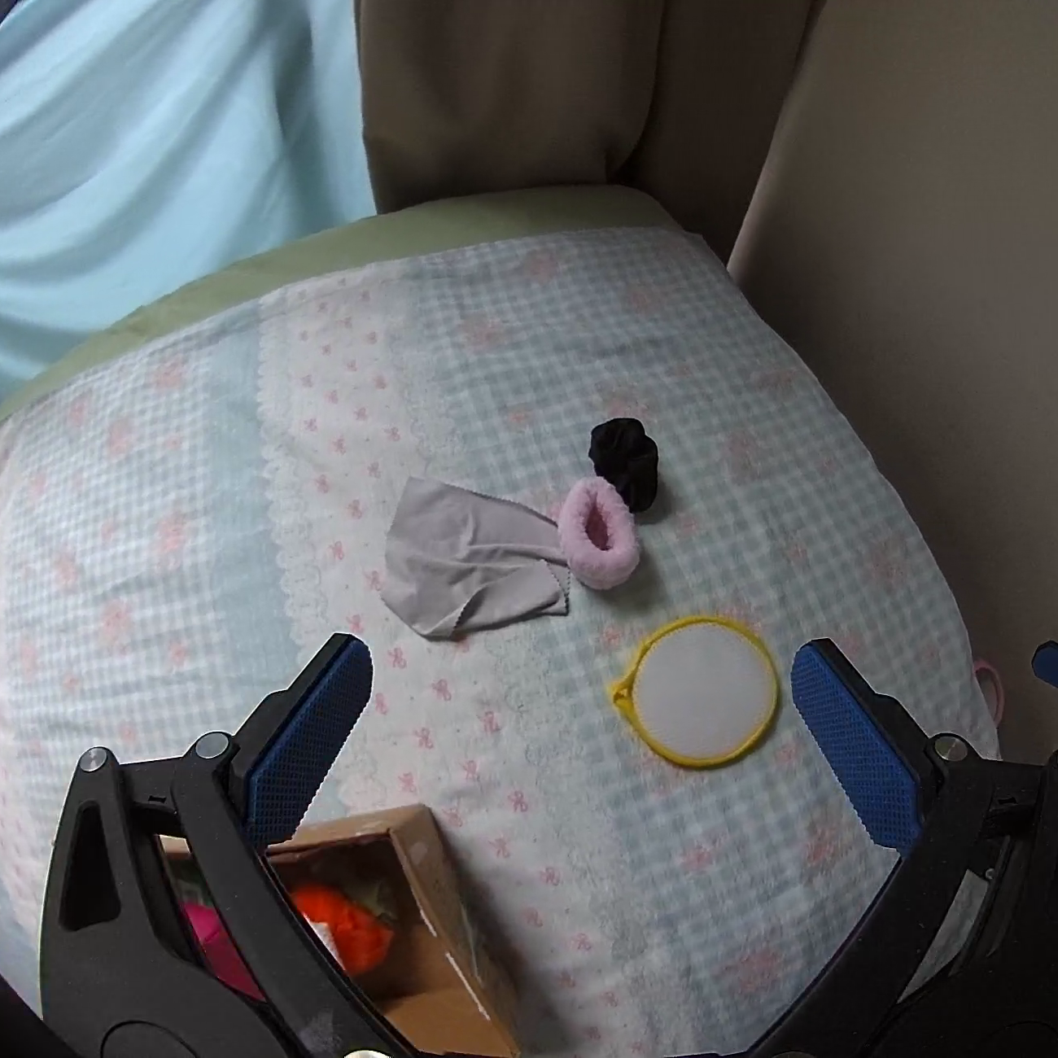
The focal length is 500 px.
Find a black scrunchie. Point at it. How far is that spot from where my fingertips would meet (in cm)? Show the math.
Where the fingertips would meet: at (584, 629), depth ~ 13.1 cm
Black scrunchie: at (622, 453), depth ~ 37.4 cm
Forward = object depth - fingertip depth = 37.4 - 13.1 = 24.3 cm
Right of the fingertips ~ 2.8 cm
Down from the fingertips ~ -6.9 cm
Straight-line distance = sqrt(forward**2 + right**2 + down**2) = sqrt(24.3**2 + 2.8**2 + (-6.9)**2) = 25.4 cm
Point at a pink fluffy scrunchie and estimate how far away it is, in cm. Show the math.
Pixel: (599, 538)
Edges: (585, 479), (609, 588)
Apparent size = sqrt((609 - 585)**2 + (588 - 479)**2) = 112 px
True size ~ 7.8 cm
Depth = focal length * true size / apparent size = 500 * 7.8 / 112 = 34.8 cm
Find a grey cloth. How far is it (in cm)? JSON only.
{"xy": [468, 560], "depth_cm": 36.5}
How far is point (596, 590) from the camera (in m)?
0.368
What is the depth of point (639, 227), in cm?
56.9
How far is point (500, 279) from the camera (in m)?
0.495
